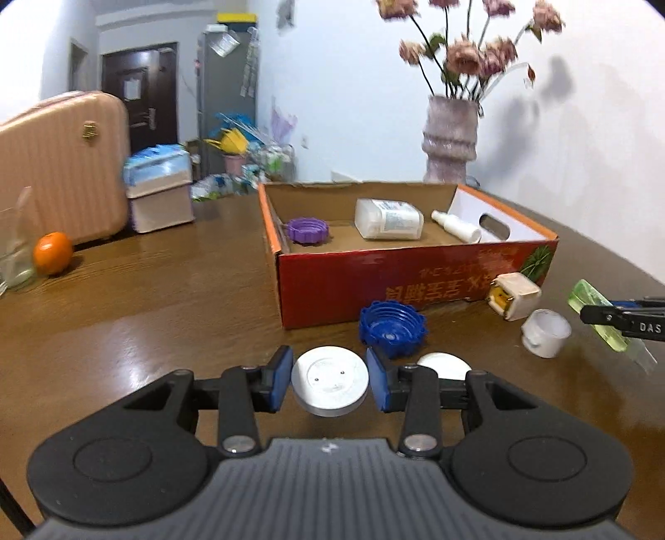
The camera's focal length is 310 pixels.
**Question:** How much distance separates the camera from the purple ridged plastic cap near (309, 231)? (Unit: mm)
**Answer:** I'd estimate 388 mm.

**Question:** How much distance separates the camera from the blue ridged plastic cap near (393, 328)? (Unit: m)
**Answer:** Estimated at 0.231 m.

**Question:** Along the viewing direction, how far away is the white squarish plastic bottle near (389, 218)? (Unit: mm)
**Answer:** I'd estimate 397 mm.

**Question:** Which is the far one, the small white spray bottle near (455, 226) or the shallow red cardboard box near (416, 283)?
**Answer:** The small white spray bottle is farther.

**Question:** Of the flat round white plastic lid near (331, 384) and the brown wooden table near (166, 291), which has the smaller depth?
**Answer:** I'd say the flat round white plastic lid.

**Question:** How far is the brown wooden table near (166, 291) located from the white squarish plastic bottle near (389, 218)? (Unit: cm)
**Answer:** Straight line: 28.4 cm.

